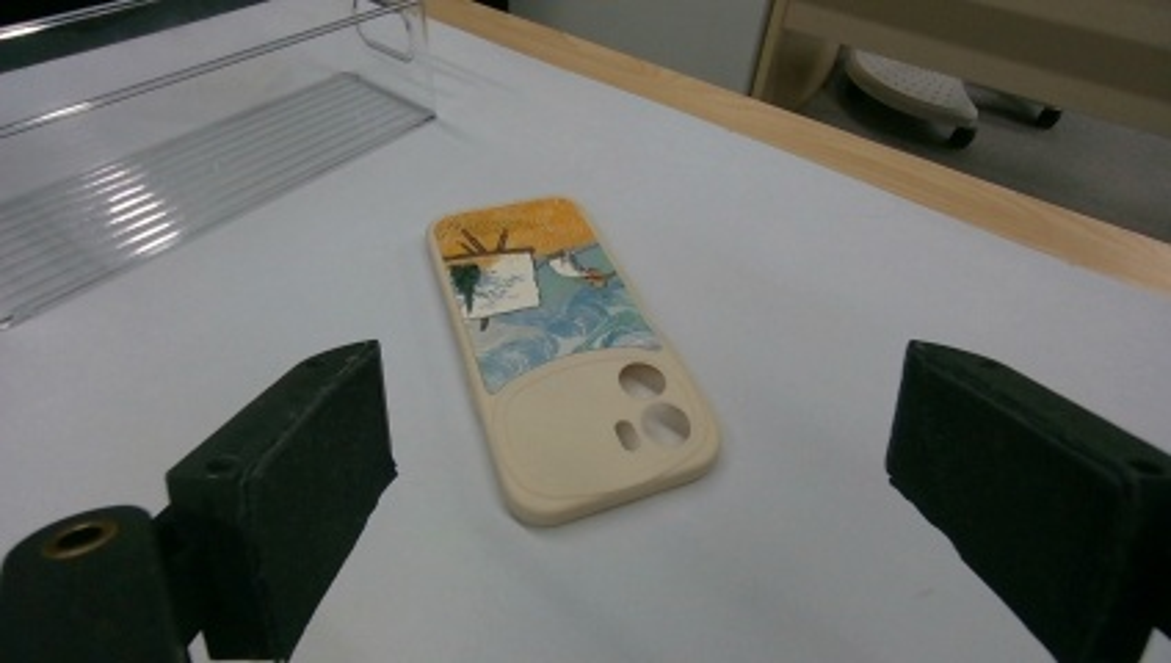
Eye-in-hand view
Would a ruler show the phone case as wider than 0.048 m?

Yes.

